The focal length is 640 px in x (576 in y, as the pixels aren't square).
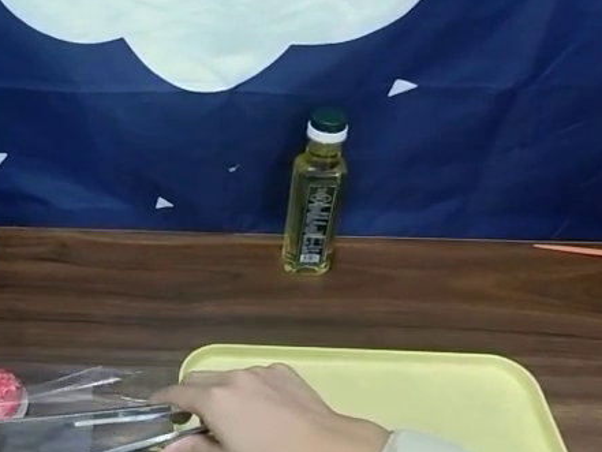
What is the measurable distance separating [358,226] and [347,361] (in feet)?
0.714

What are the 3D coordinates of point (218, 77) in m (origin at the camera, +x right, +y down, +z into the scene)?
(-0.072, -0.143, 0.552)

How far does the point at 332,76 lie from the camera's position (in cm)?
57.7

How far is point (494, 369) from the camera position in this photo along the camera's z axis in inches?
23.40

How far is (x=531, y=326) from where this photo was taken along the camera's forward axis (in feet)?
2.173

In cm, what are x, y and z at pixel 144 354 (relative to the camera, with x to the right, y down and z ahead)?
(-13.9, 12.6, 56.3)

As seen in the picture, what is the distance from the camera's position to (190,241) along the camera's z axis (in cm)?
70.9

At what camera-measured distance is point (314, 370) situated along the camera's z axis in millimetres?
564

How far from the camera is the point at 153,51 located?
528 millimetres

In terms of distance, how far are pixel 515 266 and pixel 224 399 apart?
426 millimetres

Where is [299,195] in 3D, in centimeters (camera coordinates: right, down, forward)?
(-0.3, -3.2, 61.7)

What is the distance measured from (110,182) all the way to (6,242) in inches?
6.01

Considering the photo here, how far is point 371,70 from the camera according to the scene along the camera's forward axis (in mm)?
575

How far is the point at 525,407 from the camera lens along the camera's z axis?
0.566 meters

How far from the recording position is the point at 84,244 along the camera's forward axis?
27.17 inches

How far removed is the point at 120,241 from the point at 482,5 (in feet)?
1.443
